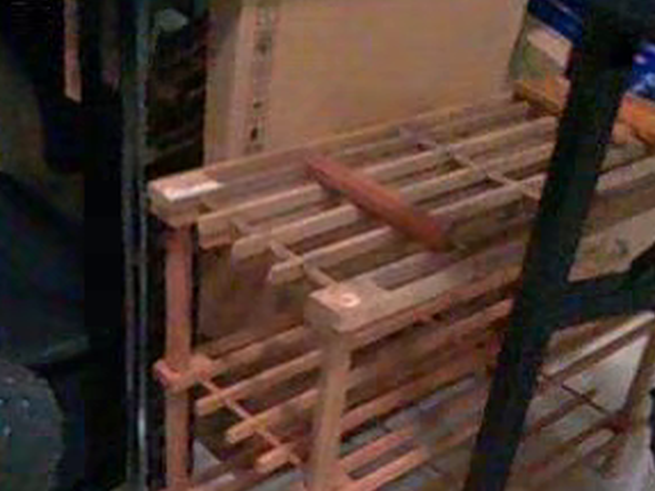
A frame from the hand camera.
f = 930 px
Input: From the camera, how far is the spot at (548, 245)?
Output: Approximately 24.3 inches.
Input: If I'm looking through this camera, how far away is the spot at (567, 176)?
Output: Approximately 23.4 inches.
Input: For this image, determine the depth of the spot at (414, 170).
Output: Approximately 34.4 inches.
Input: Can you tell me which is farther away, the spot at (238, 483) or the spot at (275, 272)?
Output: The spot at (238, 483).
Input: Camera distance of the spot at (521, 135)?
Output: Approximately 38.3 inches.
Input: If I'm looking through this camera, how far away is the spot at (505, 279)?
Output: Approximately 30.2 inches.
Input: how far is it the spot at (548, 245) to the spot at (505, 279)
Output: Approximately 6.0 inches.
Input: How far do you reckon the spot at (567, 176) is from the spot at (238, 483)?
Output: Approximately 21.5 inches.
